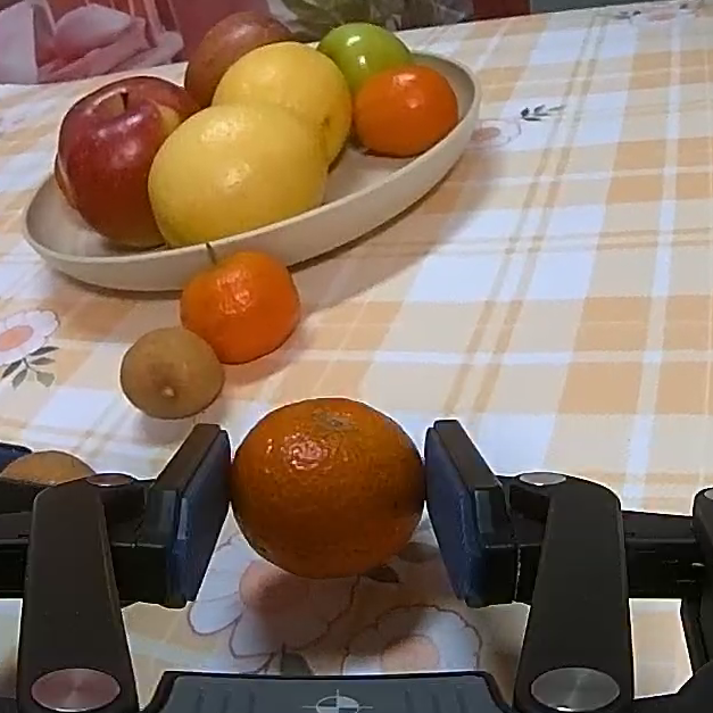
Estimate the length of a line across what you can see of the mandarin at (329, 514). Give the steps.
Actual size ≈ 3.1 cm
Opposite edges: (320, 398), (335, 579)
Size in the image = √((335 - 320)² + (579 - 398)²) = 182 px
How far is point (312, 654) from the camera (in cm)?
15.6
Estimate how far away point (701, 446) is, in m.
0.173
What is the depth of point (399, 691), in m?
0.058
